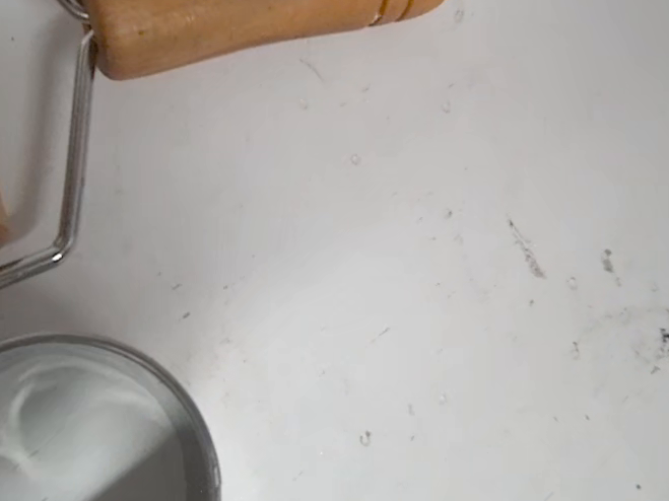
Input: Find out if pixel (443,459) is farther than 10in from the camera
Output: no
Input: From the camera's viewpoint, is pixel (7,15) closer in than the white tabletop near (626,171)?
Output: yes
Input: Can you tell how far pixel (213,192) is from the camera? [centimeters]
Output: 20.6cm
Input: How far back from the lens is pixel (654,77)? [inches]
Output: 10.8in
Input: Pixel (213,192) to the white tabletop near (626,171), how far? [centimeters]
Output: 15.5cm
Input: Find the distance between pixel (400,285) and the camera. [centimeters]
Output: 21.9cm
